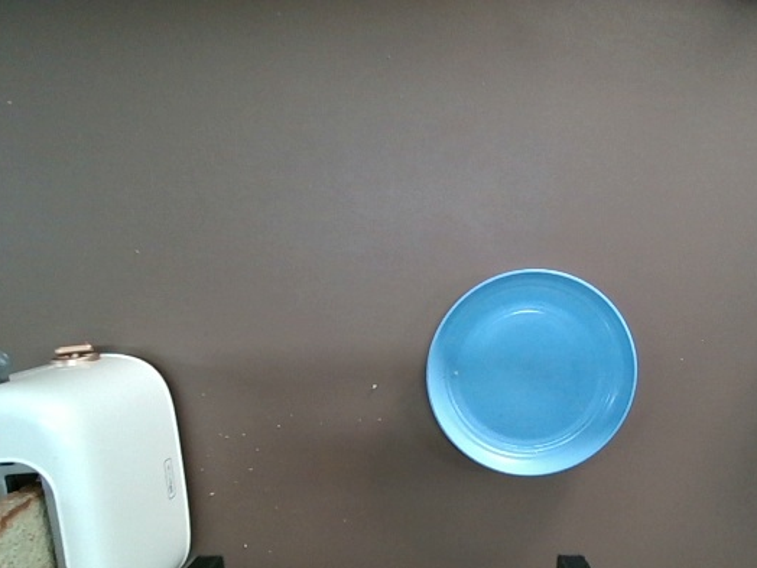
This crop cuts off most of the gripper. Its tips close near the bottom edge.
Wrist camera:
Query: how much do we translate the arm in the plane normal to the approach direction to target the blue plate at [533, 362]
Measure in meters. Digits only. Positive means right and up.
Result: [+0.111, +0.021]
Query: From the jaws, how far left or right is the toaster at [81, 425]? Measure in meters. Digits only. Count right as positive.
Result: -0.241
Query: With 0.1 meters more along my pointing direction, would I still be short of the toaster? Reply YES or NO.
Result: YES
